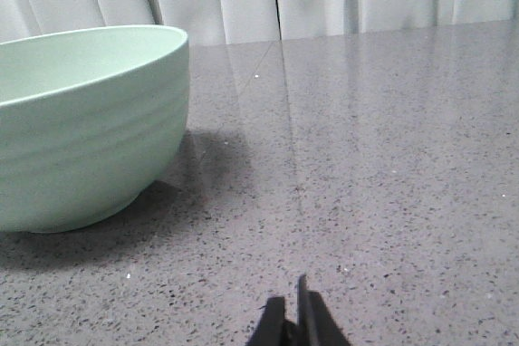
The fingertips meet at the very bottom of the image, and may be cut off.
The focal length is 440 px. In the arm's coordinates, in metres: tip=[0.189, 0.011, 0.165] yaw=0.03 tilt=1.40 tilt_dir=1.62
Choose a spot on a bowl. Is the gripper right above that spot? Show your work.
Bowl: pixel (95, 99)
Spot straight below the gripper: below the image
Error right in the image ≈ -0.088 m
Error up in the image ≈ 0.122 m
Image right, in the arm's axes = (cos(yaw), sin(yaw)) = (cos(0.03), sin(0.03)) = (1.000, 0.030)
Image up, in the arm's axes = (-sin(yaw), cos(yaw)) = (-0.030, 1.000)
Move = error right × image right + error up × image up = -0.088 × (1.000, 0.030) + 0.122 × (-0.030, 1.000) = (-0.092, 0.119) m
Goal = tip + move = (0.189, 0.011) + (-0.092, 0.119) = (0.097, 0.130) m
Distance to move = √((-0.092)² + 0.119²) = 0.150 m
Lined up (within 0.02 m)? 0.150 ≥ 0.02, so no
